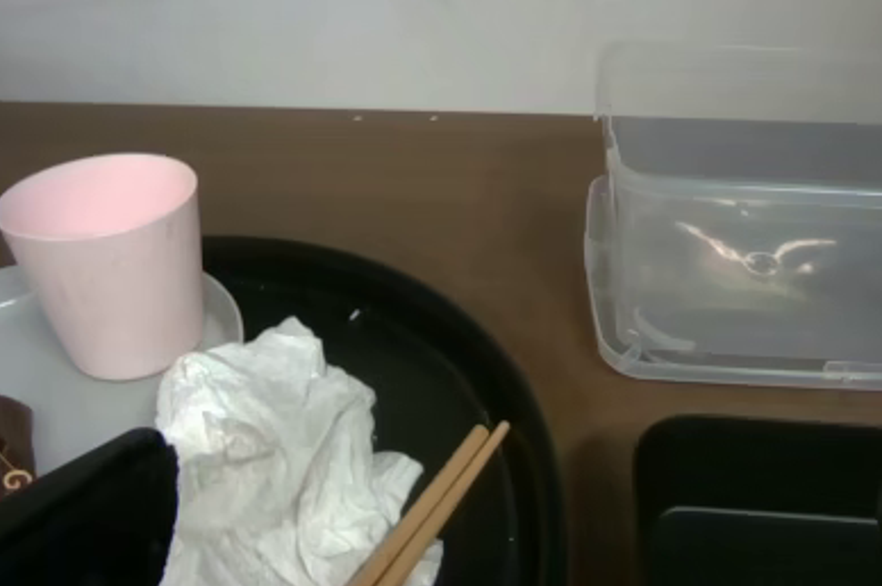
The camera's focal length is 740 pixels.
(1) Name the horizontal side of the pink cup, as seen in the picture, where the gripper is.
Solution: Right.
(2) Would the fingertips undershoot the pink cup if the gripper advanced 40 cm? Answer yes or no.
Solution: No.
